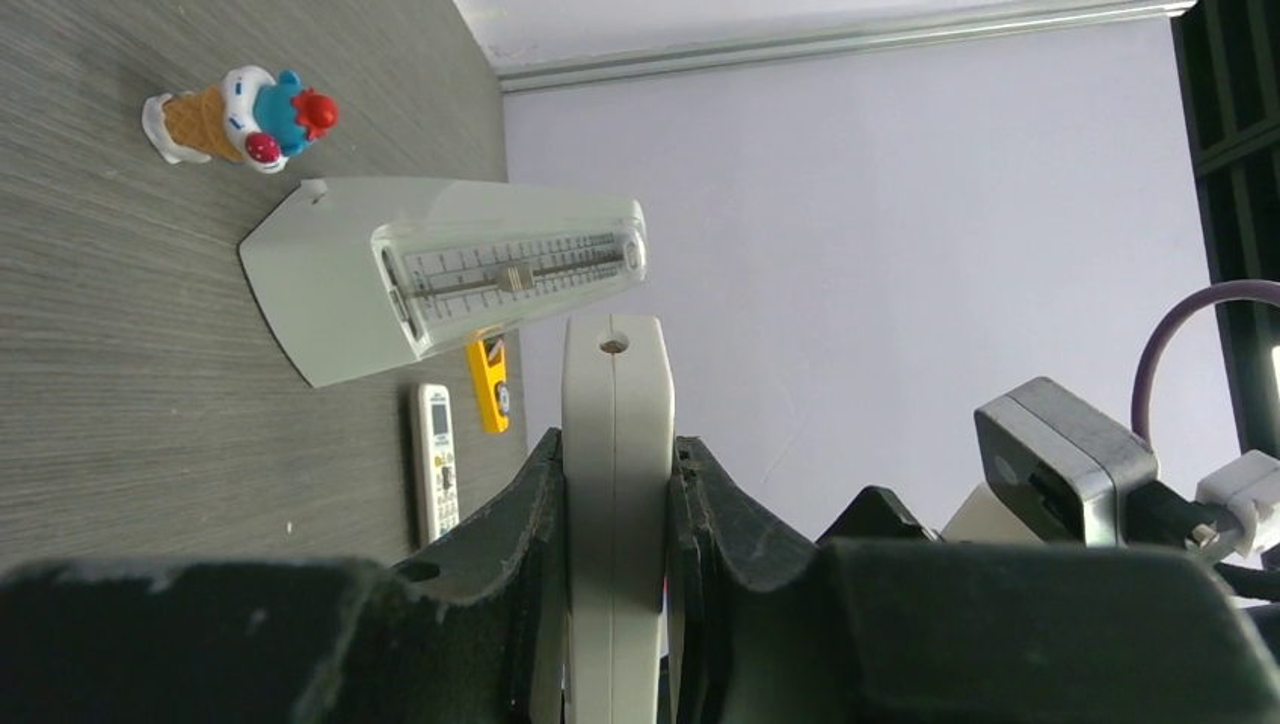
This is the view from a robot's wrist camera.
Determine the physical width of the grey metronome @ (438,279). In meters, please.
0.098 m
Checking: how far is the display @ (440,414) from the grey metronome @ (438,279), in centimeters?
18.0 cm
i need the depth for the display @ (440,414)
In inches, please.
19.8 in
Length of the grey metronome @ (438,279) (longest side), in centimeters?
19.6 cm
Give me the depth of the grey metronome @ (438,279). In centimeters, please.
35.2 cm
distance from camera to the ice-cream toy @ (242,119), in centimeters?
25.7 cm
